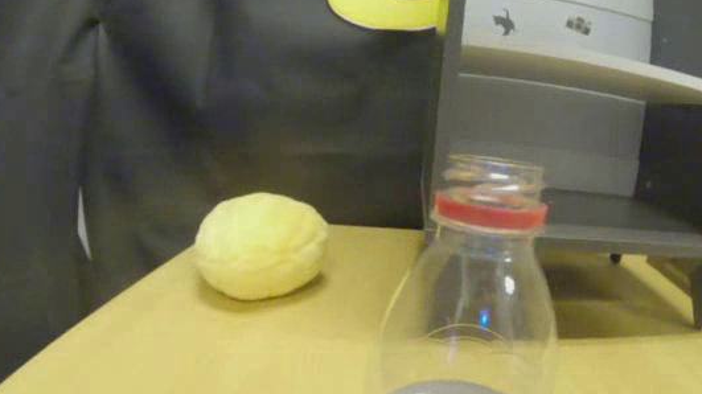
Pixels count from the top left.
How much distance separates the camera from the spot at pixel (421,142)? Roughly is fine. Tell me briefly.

799 mm from the camera.

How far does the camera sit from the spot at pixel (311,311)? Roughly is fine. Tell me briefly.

It's 497 mm away.

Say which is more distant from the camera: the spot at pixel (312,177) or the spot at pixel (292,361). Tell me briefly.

The more distant is the spot at pixel (312,177).

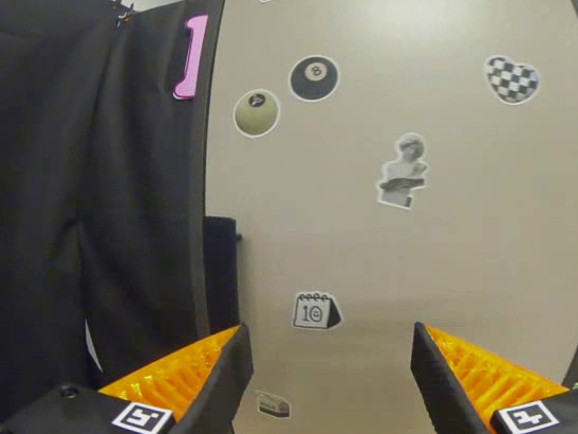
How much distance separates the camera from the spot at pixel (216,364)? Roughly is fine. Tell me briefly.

118 mm from the camera.

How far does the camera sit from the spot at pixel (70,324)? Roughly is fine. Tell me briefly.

It's 911 mm away.

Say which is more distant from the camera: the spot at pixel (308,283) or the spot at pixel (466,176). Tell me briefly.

The more distant is the spot at pixel (308,283).

